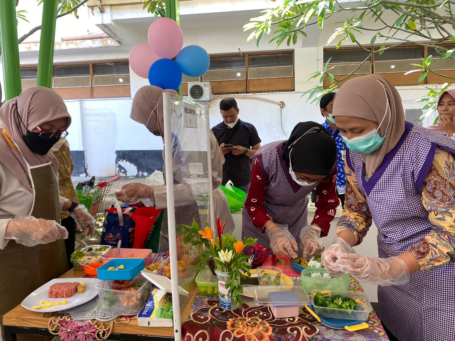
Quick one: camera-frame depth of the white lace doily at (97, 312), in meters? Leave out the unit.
1.31
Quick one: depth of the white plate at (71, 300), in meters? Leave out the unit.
1.36
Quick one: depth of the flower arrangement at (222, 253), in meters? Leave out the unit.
1.29
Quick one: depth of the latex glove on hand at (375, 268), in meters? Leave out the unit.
1.17
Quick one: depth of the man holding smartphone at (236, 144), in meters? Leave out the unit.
3.42
